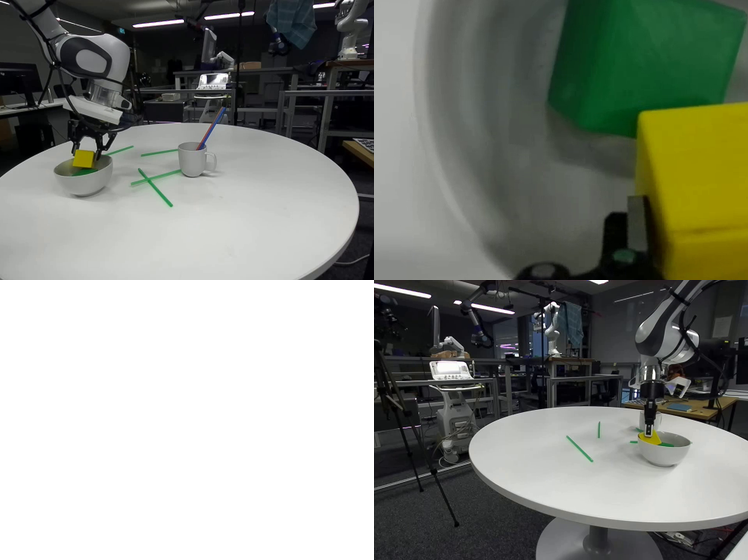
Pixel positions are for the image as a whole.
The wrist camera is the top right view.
> Calculate the distance from the white bowl at (482, 171) to point (560, 138).
Options: 3.0 cm | 5.2 cm
5.2 cm
> Compare the depth of the yellow block at (735, 164) and point (391, 123). Which is farther?
Options: the yellow block at (735, 164) | point (391, 123)
point (391, 123)
> I'm checking: the white bowl at (482, 171) further than 30 cm from the camera?
Options: Yes | No
No
> Estimate depth: the green block at (653, 56).
Options: 16.3 cm | 10.1 cm
16.3 cm
